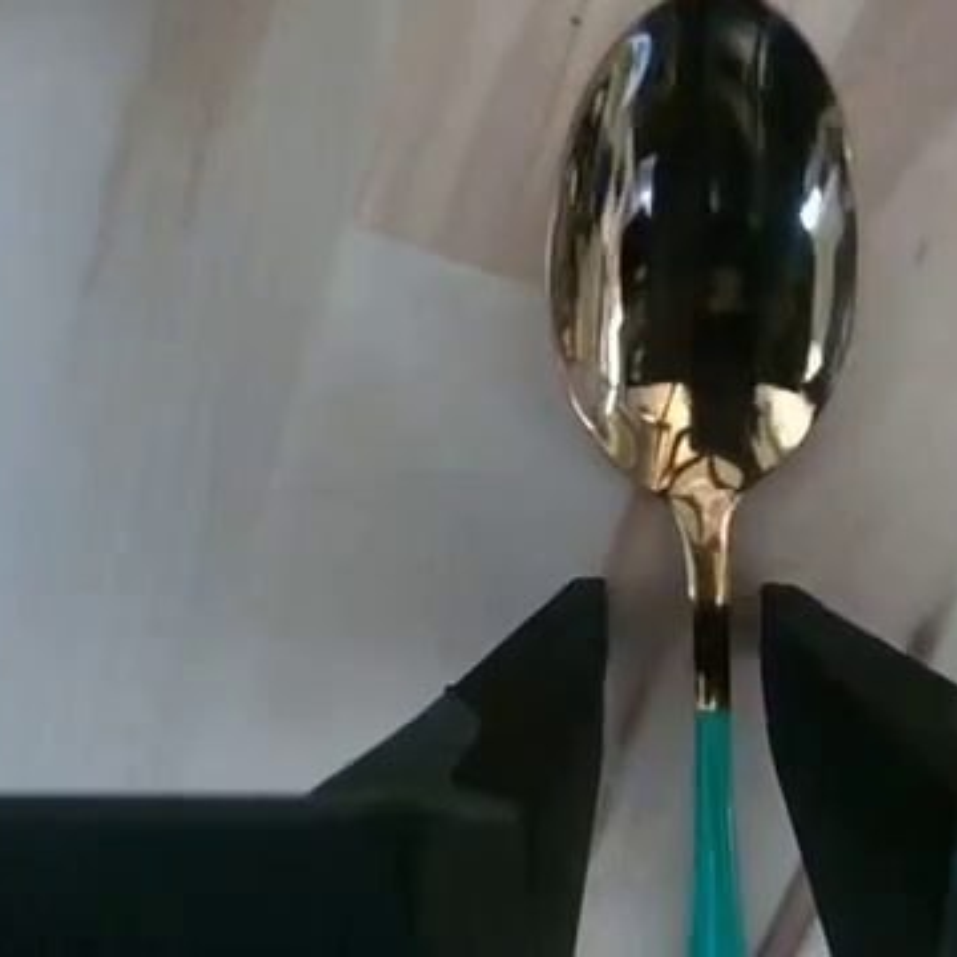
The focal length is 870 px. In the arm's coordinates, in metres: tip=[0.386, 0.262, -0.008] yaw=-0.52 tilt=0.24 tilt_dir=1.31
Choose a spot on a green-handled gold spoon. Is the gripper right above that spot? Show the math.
Green-handled gold spoon: pixel (705, 253)
Where the gripper would land: (688, 619)
Offset right in the picture ≈ 0.001 m
Offset up in the picture ≈ 0.043 m
Picture right, in the arm's axes = (cos(yaw), sin(yaw)) = (cos(-0.52), sin(-0.52)) = (0.868, -0.497)
Picture up, in the arm's axes = (-sin(yaw), cos(yaw)) = (0.497, 0.868)
Move = offset right × picture right + offset up × picture up = 0.001 × (0.868, -0.497) + 0.043 × (0.497, 0.868) = (0.022, 0.037) m
Target = tip + move = (0.386, 0.262) + (0.022, 0.037) = (0.408, 0.299) m
Length of the move = √(0.022² + 0.037²) = 0.043 m
Lined up (within 0.02 m)? 0.043 ≥ 0.02, so no
